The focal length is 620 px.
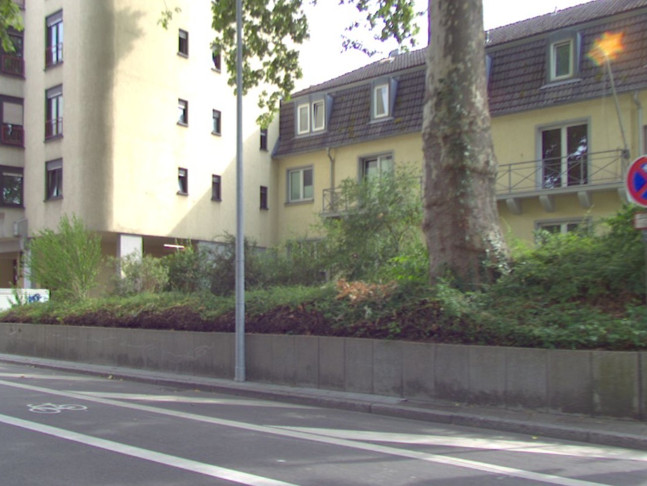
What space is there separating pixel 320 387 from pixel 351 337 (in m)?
0.99

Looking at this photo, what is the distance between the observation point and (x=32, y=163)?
22.6 meters

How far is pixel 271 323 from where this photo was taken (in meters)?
11.0

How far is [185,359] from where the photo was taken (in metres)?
11.9

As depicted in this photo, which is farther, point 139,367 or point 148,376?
point 139,367

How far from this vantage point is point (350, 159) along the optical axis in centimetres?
2699

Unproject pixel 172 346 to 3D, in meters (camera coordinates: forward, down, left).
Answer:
(12.12, 2.00, 3.03)

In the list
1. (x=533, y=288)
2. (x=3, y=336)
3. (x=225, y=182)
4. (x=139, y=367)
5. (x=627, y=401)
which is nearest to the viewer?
(x=627, y=401)

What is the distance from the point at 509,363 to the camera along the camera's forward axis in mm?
8451

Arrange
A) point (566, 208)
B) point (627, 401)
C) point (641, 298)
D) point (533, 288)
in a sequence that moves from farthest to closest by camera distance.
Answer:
point (566, 208) → point (533, 288) → point (641, 298) → point (627, 401)

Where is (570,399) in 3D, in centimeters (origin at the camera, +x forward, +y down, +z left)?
(811, 191, -304)

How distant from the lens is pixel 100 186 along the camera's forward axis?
2082 centimetres

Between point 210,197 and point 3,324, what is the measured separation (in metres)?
10.8

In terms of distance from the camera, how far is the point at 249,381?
10.8 meters

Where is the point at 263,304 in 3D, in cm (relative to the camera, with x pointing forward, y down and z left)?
(1142, 110, 113)

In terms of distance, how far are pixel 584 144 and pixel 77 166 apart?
19415 mm

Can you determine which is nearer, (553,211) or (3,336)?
(3,336)

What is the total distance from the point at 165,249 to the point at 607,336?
22.3 metres

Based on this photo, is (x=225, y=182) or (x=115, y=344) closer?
(x=115, y=344)

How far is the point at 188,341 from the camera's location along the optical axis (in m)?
11.9

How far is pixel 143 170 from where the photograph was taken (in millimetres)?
22217

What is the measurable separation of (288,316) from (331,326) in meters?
0.97

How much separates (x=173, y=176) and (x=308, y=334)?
14.6 metres
